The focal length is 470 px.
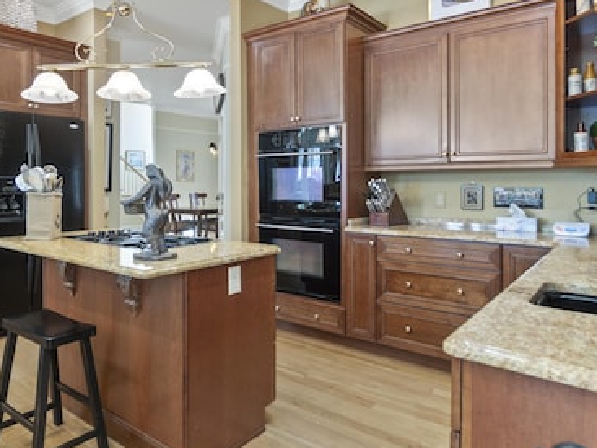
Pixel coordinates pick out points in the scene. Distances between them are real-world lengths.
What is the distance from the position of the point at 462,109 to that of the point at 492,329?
2.55m

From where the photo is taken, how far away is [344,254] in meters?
3.54

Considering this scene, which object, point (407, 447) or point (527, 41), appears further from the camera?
point (527, 41)

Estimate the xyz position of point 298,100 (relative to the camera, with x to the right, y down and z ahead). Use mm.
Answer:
(-16, -975, 3630)

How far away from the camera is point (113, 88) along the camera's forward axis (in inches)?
92.8

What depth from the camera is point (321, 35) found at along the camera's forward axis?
3.48 m

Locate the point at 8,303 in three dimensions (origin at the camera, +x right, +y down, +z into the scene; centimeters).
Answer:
(-231, 64, 348)

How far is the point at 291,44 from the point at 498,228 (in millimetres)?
1997

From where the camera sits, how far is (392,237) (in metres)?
3.35

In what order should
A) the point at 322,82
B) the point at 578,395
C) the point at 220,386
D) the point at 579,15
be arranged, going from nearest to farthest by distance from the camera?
the point at 578,395
the point at 220,386
the point at 579,15
the point at 322,82

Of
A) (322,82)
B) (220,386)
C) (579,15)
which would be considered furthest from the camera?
(322,82)

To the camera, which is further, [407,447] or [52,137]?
[52,137]

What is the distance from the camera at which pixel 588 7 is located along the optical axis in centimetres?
281

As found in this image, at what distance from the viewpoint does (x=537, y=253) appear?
2.93 meters

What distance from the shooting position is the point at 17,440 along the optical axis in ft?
7.08

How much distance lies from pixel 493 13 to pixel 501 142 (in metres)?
0.84

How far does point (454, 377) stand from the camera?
1049mm

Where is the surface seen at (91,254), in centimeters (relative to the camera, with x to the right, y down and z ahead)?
(-91, 14, 196)

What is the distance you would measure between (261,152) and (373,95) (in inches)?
38.7

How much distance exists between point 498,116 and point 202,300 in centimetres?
235

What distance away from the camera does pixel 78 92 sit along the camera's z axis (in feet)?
13.0

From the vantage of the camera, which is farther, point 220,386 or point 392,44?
point 392,44

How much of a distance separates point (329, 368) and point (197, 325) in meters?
1.50
